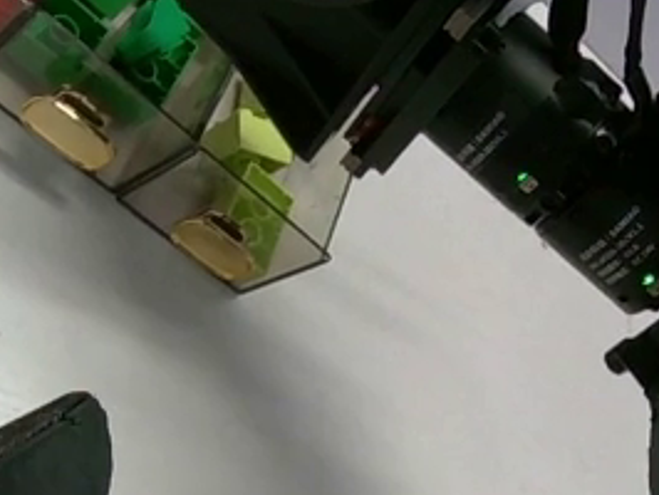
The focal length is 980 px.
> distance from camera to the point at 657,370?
About 31.6 centimeters.
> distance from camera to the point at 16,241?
About 41.3 centimeters.
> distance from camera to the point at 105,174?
About 43.7 centimeters.
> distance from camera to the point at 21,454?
About 11.9 centimeters.
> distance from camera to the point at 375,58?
About 32.9 centimeters.
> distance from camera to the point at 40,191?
About 42.7 centimeters.
